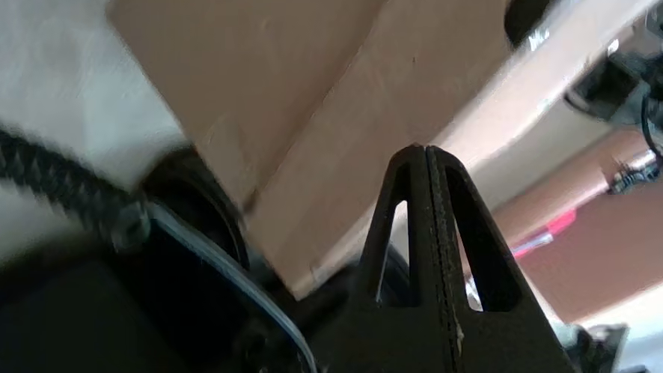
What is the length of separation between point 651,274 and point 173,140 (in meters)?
1.27

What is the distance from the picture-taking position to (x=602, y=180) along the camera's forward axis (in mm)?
1099

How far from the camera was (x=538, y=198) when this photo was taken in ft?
3.90

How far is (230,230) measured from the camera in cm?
41.0

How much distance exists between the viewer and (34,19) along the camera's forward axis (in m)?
0.25

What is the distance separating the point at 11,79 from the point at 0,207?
0.13 meters

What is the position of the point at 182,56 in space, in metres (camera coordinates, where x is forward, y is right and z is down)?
(0.235, -0.069, -0.061)

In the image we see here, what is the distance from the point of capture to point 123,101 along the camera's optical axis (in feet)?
1.17

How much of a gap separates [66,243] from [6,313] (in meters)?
0.07

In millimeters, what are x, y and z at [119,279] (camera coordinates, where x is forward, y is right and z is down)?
(435, -180, 80)

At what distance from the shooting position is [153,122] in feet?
1.32

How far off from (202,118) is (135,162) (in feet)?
0.68

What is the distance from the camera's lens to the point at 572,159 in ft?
3.71

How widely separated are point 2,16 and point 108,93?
10.2cm

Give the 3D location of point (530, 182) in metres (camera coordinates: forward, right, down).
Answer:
(1.195, 0.508, -0.010)

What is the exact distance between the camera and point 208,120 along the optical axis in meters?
0.23

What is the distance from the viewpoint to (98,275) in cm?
43.4
